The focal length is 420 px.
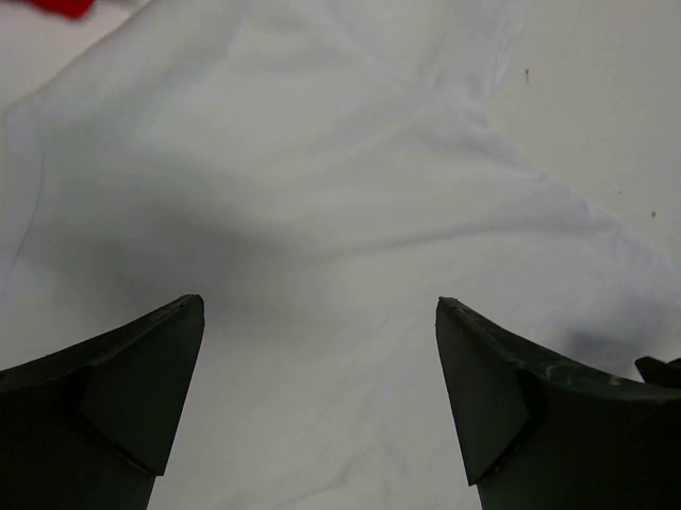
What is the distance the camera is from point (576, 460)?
0.063m

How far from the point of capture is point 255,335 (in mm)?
293

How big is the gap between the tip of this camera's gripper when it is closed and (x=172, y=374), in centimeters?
5.2

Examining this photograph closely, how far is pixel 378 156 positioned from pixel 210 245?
0.126 meters

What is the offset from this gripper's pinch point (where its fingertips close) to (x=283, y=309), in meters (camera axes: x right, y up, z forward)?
(-0.029, -0.019, 0.145)

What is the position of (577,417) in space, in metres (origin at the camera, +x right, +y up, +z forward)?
(0.037, -0.024, 0.062)

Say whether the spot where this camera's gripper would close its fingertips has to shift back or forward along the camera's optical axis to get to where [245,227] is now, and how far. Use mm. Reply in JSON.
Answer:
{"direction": "forward", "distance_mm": 119}

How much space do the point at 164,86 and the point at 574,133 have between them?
303mm

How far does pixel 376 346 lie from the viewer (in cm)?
33.0

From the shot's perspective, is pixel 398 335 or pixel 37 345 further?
pixel 398 335

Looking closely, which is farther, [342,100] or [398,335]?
[398,335]

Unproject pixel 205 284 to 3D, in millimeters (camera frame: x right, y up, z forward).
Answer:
(-82, -16, 271)

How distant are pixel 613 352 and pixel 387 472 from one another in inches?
10.55

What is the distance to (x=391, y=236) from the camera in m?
0.305

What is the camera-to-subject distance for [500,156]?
31.5cm

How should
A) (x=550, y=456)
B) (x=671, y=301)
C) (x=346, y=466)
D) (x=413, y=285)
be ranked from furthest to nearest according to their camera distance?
(x=671, y=301), (x=346, y=466), (x=413, y=285), (x=550, y=456)

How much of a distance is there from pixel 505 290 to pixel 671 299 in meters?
0.227

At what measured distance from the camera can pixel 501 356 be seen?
91 mm

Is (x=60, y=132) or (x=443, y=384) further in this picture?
(x=443, y=384)

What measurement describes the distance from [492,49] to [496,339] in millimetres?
258

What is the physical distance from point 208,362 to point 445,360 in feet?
0.650

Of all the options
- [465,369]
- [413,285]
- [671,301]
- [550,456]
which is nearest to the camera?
[550,456]

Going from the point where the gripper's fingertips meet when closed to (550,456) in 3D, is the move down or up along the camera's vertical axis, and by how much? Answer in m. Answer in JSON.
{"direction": "down", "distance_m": 0.017}

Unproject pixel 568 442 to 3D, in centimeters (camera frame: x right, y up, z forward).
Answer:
(3.7, -2.9, 6.4)

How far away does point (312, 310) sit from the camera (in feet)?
0.992

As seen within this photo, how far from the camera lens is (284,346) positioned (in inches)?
11.95

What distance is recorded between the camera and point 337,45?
0.253 m
